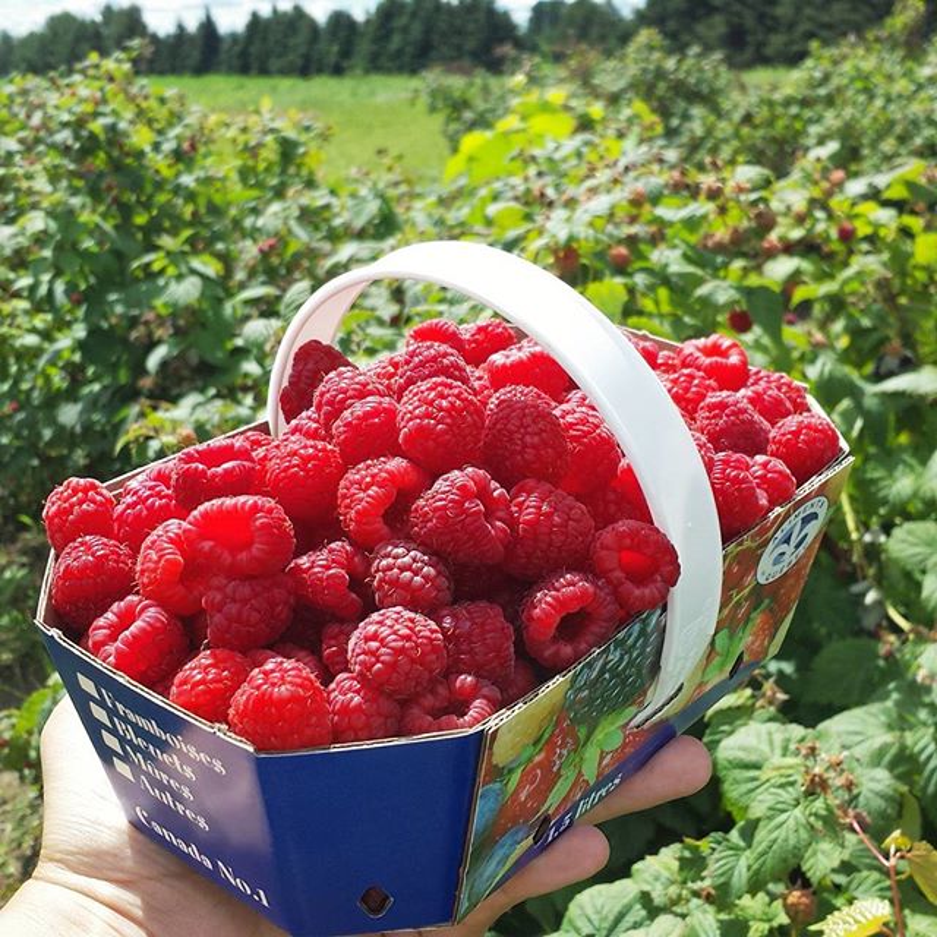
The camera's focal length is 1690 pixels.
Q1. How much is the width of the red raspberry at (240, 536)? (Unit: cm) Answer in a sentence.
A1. The estimated width of the red raspberry at (240, 536) is 2.4 cm.

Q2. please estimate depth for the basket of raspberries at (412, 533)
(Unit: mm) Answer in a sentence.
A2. From where the picture was taken, the basket of raspberries at (412, 533) is about 386 mm away.

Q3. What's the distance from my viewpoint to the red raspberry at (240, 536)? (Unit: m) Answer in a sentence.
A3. From the lens, the red raspberry at (240, 536) is about 0.373 m away.

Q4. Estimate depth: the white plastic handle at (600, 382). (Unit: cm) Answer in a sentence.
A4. Relative to the camera, the white plastic handle at (600, 382) sits at a depth of 37.9 cm.

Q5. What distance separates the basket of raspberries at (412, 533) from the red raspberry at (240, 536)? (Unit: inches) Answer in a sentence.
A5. The distance separating the basket of raspberries at (412, 533) and the red raspberry at (240, 536) is roughly 1.6 in.

